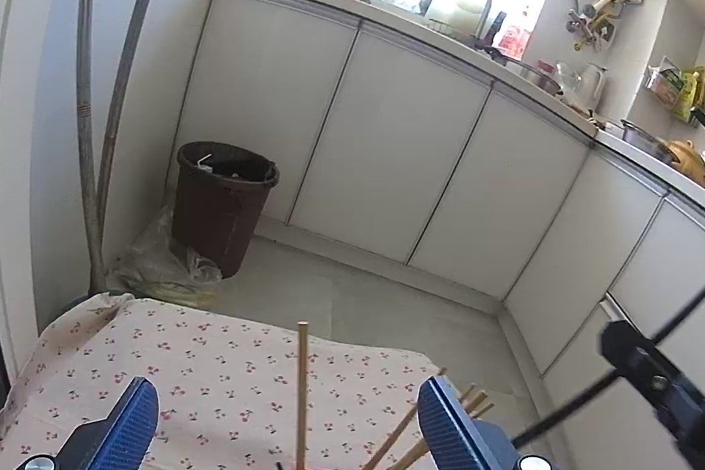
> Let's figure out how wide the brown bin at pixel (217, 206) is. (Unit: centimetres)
About 21.7 centimetres across.
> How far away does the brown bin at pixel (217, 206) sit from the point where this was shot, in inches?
It's roughly 37.7 inches from the lens.
